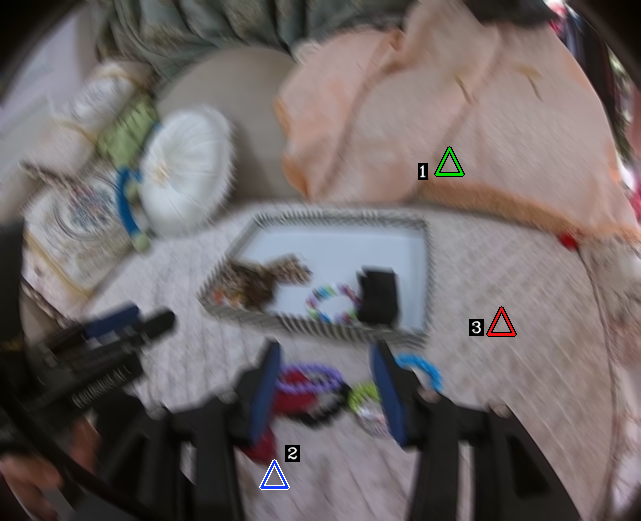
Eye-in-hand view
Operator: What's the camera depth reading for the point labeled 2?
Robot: 19.2 centimetres
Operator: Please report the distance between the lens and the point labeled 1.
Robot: 37.1 centimetres
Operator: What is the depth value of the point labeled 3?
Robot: 26.3 centimetres
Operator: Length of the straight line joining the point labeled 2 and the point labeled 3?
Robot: 32.7 centimetres
